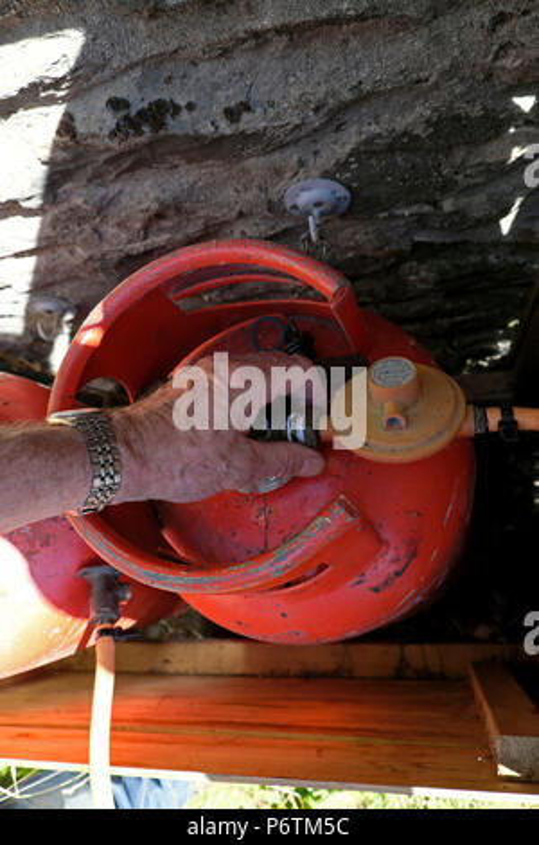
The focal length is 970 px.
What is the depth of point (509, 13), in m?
0.69
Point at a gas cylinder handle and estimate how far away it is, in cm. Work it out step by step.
Pixel: (248, 569)
Opposite edges: (105, 558), (378, 540)
Apparent size = √((378 − 105)² + (558 − 540)²) = 274 px
Real size ≈ 18.3 cm
Distance from the camera = focal length × real size / apparent size = 970 × 18.3 / 274 = 64.8 cm
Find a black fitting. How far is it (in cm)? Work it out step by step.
Pixel: (105, 594)
Opposite edges: (101, 563), (110, 624)
Apparent size = √((110 − 101)² + (624 − 563)²) = 62 px
Real size ≈ 5.2 cm
Distance from the camera = focal length × real size / apparent size = 970 × 5.2 / 62 = 81.4 cm
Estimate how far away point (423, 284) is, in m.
0.98
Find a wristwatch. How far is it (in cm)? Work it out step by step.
Pixel: (96, 453)
Opposite edges: (83, 409), (108, 502)
Apparent size = √((108 − 83)² + (502 − 409)²) = 96 px
Real size ≈ 6.4 cm
Distance from the camera = focal length × real size / apparent size = 970 × 6.4 / 96 = 64.7 cm
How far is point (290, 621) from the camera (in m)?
0.75
